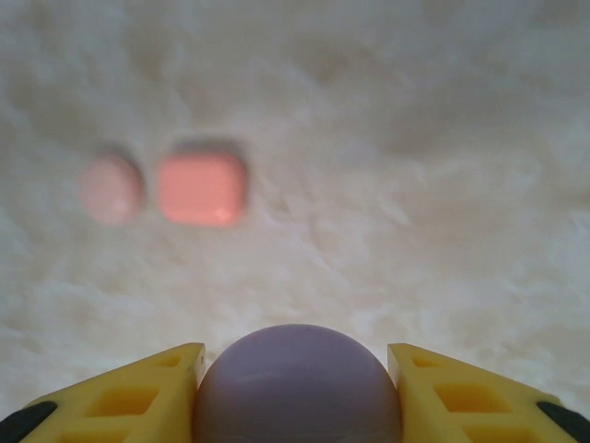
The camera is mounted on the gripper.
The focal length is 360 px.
would the pink blob at (112, 186) be more than 10 cm across
Nope
So how far away from us is the pink blob at (112, 186) in this picture in cm? No need to be exact.
24
